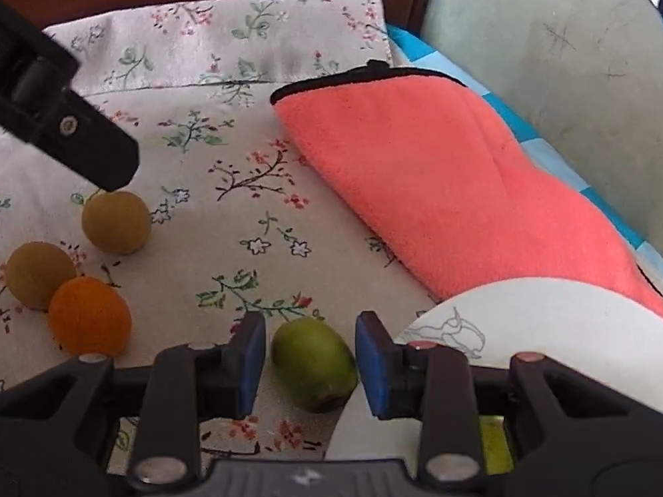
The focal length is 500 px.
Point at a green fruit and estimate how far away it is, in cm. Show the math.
Pixel: (314, 362)
Edge pixels: (299, 319), (329, 411)
Size in pixels = √((329 − 299)² + (411 − 319)²) = 97 px
Real size ≈ 3.4 cm
Distance = focal length × real size / size in pixels = 500 × 3.4 / 97 = 17.5 cm
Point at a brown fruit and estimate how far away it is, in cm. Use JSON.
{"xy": [114, 218], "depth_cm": 19.5}
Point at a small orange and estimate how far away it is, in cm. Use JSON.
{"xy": [88, 317], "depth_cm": 15.5}
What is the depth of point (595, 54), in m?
0.287
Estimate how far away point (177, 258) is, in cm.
20.9
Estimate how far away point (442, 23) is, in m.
0.422
